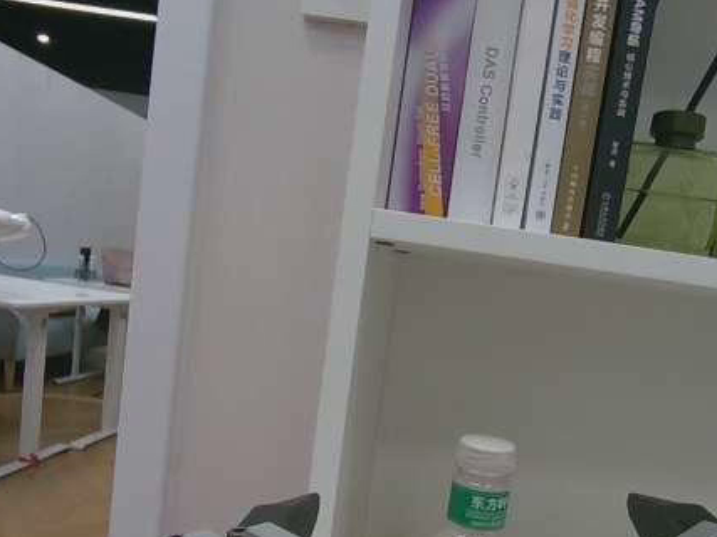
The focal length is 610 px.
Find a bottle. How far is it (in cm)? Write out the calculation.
Pixel: (484, 464)
Endpoints: (449, 496), (507, 513)
Span in pixels = sqrt((507 - 449)**2 + (513 - 496)**2) = 60 px
True span ~ 3.9 cm
Depth = focal length * true span / span in pixels = 610 * 3.9 / 60 = 39.6 cm
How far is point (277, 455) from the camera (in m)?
0.60
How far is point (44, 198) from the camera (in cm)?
370.8
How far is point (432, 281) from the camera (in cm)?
56.3
